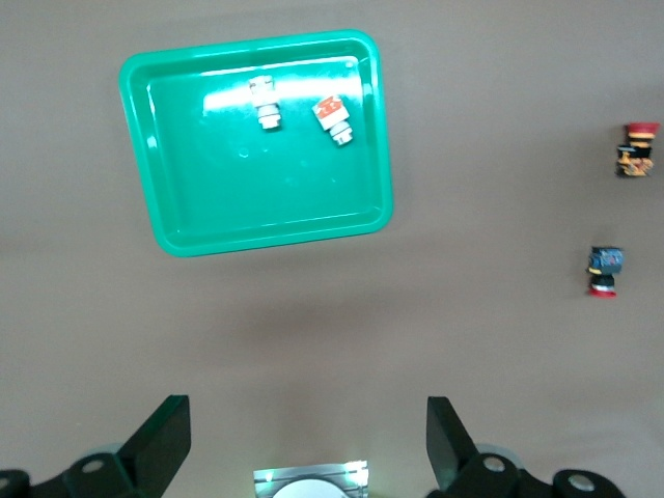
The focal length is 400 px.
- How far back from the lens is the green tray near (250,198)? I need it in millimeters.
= 575
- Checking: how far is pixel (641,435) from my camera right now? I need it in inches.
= 28.4
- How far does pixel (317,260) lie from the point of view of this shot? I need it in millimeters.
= 604
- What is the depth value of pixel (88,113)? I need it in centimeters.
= 53.5
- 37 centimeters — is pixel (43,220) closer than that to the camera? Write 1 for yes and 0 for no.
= 0
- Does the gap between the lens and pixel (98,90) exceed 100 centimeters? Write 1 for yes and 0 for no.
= 0
